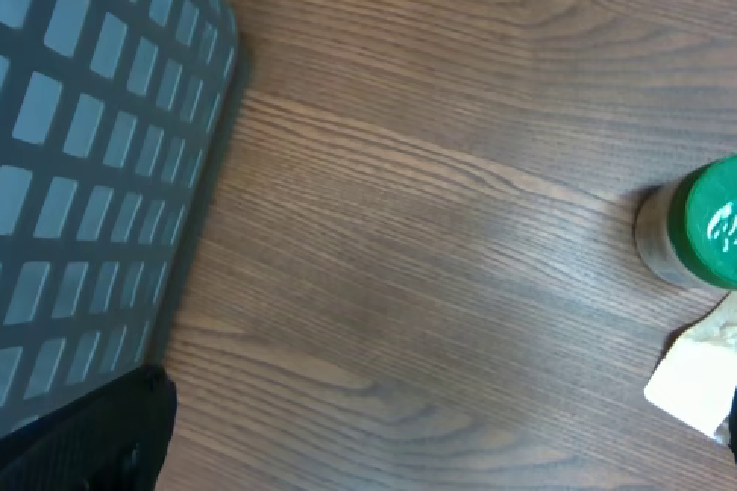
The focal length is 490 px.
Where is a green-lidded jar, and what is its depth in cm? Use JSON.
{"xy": [733, 228], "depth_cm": 22.7}
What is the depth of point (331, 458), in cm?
31.8
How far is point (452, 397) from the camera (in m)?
0.31
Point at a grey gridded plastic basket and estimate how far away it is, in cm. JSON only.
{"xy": [93, 29], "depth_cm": 19.6}
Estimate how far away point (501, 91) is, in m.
0.33
